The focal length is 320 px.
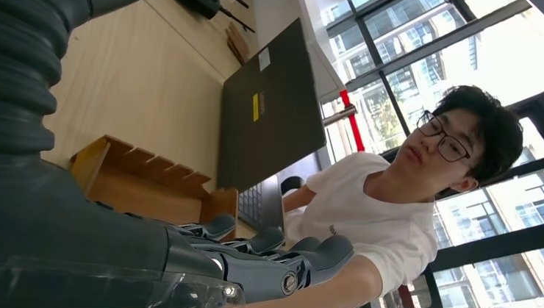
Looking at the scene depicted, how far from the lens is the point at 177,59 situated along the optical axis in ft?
1.972

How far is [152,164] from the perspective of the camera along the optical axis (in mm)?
358

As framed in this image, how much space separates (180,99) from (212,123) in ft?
0.279

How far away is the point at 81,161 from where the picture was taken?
32.5 cm

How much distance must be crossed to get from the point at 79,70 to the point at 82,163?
143 millimetres

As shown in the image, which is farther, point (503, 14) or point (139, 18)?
point (503, 14)

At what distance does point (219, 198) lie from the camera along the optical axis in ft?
1.338

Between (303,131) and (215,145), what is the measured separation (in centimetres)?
20.7

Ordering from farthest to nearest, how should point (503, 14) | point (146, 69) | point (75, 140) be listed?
point (503, 14) → point (146, 69) → point (75, 140)

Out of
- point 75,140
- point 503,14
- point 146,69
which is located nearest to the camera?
point 75,140

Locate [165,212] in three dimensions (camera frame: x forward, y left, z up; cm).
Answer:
(37.8, 12.9, -7.0)

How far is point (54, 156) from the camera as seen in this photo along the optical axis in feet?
1.052

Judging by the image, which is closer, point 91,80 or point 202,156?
point 91,80

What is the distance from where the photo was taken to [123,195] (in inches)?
13.74

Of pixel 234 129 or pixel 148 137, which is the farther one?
pixel 234 129

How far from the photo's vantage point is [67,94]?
364 millimetres

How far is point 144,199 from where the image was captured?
365mm

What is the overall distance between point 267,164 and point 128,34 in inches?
11.95

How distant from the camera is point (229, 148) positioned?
59.1 cm

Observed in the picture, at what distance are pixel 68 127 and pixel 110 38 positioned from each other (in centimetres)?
18.2

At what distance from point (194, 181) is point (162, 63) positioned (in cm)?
27.4

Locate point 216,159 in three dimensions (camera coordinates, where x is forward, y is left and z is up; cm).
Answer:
(59.4, 10.4, -1.2)

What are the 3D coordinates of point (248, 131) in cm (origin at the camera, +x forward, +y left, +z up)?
(57.3, 4.3, 4.1)
